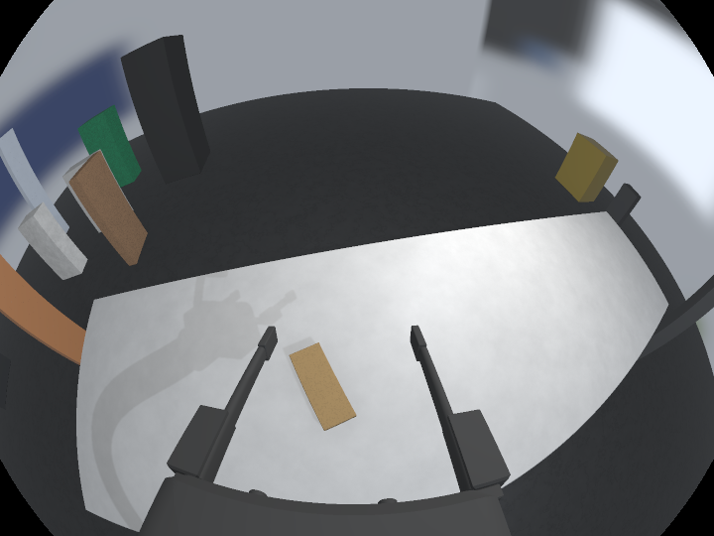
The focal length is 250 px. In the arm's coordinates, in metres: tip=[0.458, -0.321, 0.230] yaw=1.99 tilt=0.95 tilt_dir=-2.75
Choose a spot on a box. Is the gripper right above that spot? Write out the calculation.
Box: pixel (321, 387)
Going straight down, the gripper lands at: (344, 389)
Error right in the image: about -0.031 m
Error up in the image: about -0.004 m
Image right, in the arm's axes = (cos(yaw), sin(yaw)) = (cos(1.99), sin(1.99)) = (-0.407, 0.913)
Image up, in the arm's axes = (-sin(yaw), cos(yaw)) = (-0.913, -0.407)
Move = error right * image right + error up * image up = -0.031 * (-0.407, 0.913) + (-0.004) * (-0.913, -0.407) = (0.016, -0.027) m
Goal = tip + move = (0.458, -0.321) + (0.016, -0.027) = (0.474, -0.348) m
Length of the move = sqrt(0.016^2 + (-0.027)^2) = 0.031 m
Lined up (within 0.02 m)? 0.031 >= 0.02, so no
